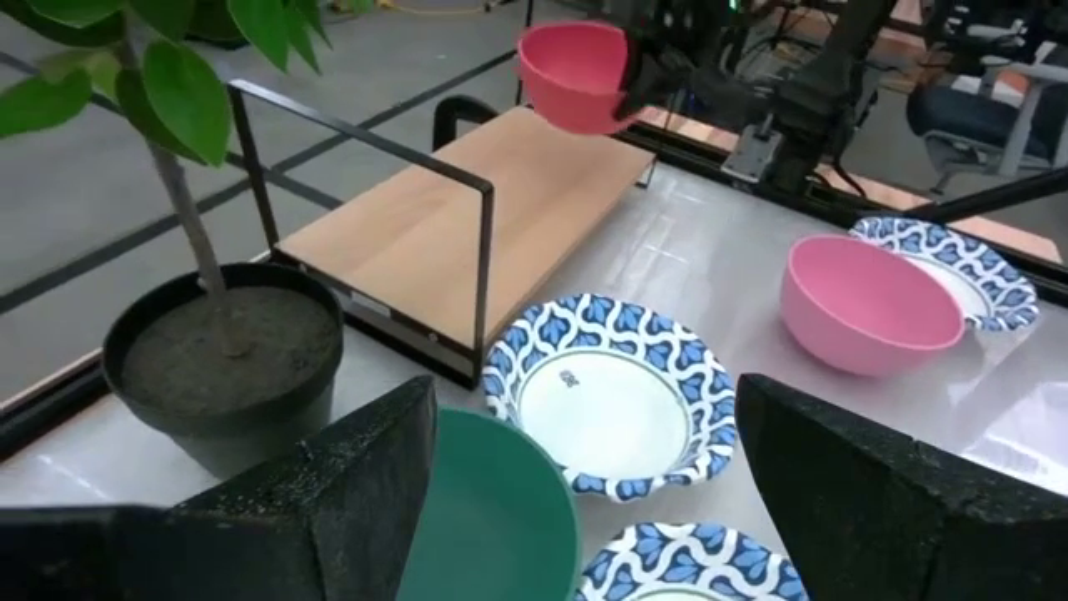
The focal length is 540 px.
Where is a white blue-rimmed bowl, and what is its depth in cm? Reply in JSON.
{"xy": [606, 381], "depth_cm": 44.6}
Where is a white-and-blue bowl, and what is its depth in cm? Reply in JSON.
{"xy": [698, 560], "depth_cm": 30.8}
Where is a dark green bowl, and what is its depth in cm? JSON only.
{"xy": [494, 548], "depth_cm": 30.3}
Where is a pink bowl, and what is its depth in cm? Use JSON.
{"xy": [873, 316], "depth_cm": 52.7}
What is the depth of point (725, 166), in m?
0.75
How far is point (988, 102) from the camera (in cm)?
227.3
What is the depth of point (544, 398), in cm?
42.8
